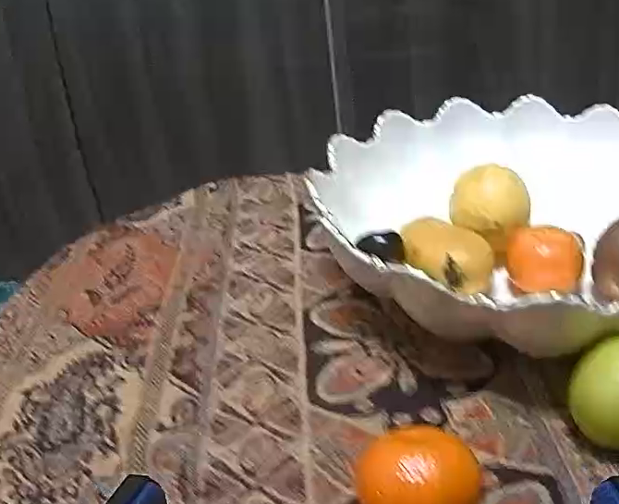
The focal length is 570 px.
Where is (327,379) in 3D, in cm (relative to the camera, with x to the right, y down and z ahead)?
(0.9, 6.5, 28.4)

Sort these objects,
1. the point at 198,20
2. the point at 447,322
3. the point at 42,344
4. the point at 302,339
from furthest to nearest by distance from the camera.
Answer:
the point at 198,20 > the point at 42,344 > the point at 302,339 > the point at 447,322

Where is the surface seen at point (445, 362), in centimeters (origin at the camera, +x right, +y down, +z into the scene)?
(7.0, 5.7, 28.3)

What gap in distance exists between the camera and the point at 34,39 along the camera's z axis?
746mm

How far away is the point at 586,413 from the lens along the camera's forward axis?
0.208m

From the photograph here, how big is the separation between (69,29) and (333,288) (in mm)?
642

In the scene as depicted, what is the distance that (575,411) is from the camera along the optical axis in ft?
0.705

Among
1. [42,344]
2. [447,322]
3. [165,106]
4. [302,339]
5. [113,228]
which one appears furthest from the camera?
[165,106]

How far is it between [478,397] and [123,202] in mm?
745

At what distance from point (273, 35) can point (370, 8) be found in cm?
13.6

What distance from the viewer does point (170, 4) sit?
730 mm

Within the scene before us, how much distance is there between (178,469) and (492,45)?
717mm

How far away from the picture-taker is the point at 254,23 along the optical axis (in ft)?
2.449

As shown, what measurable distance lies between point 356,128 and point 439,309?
608 mm

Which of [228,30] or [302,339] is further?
[228,30]

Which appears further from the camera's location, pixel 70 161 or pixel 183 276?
pixel 70 161

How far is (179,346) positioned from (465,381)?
0.535 ft

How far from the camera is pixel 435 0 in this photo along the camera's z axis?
2.368 feet

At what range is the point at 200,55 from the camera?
76.8cm

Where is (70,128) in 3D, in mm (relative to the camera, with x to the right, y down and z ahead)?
(-372, -198, 817)

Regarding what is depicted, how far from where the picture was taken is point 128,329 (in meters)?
0.345

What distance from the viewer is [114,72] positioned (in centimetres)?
77.7

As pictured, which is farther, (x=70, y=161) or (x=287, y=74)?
(x=70, y=161)
